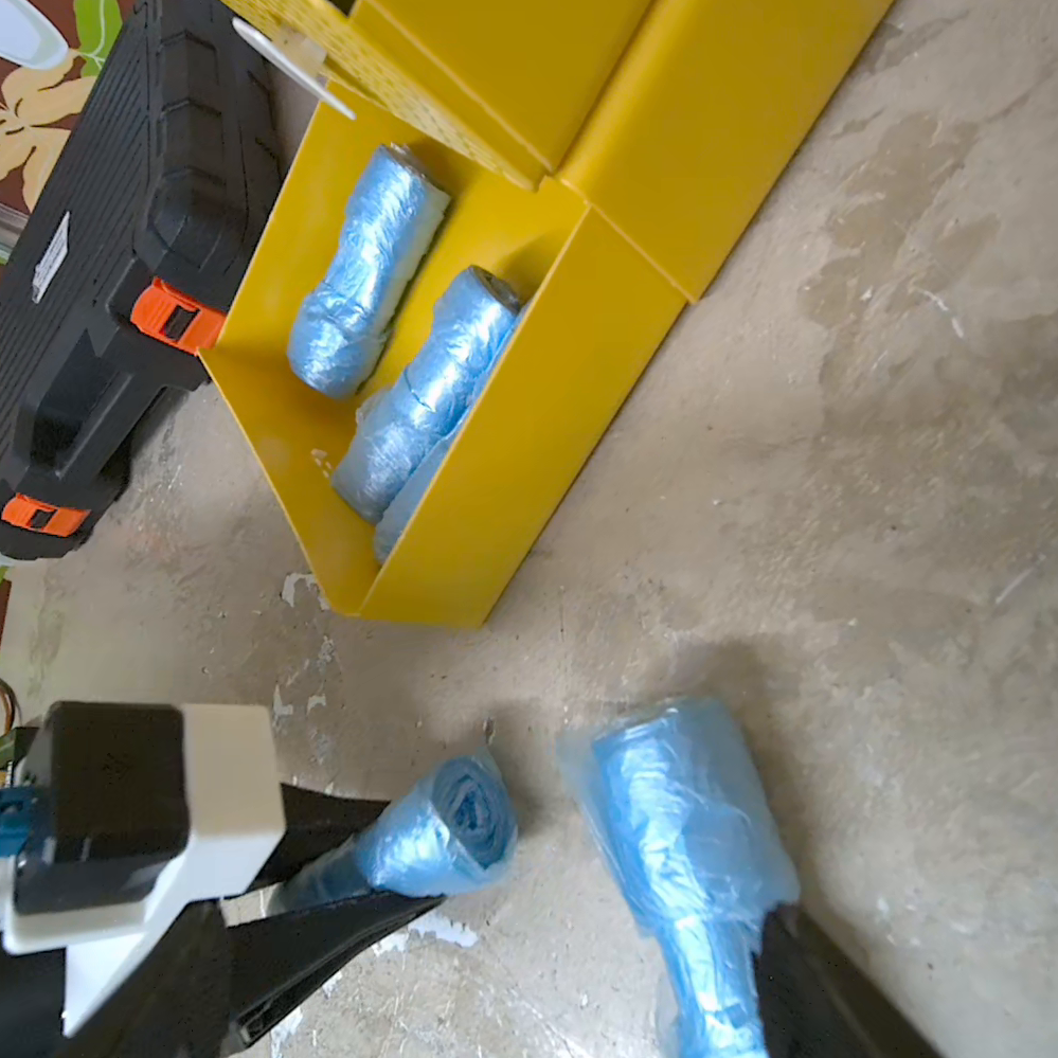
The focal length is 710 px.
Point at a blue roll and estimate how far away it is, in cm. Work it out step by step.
Pixel: (397, 205)
Endpoints: (334, 257), (405, 290)
Size in pixels = √((405 - 334)² + (290 - 257)²) = 78 px
Real size ≈ 3.5 cm
Distance = focal length · real size / size in pixels = 710 · 3.5 / 78 = 31.9 cm
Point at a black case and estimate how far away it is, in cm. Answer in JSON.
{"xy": [157, 201], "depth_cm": 38.8}
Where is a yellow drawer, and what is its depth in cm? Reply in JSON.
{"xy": [602, 311], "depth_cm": 20.9}
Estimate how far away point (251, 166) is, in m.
0.427
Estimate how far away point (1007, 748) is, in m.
0.160
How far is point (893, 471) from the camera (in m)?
0.186
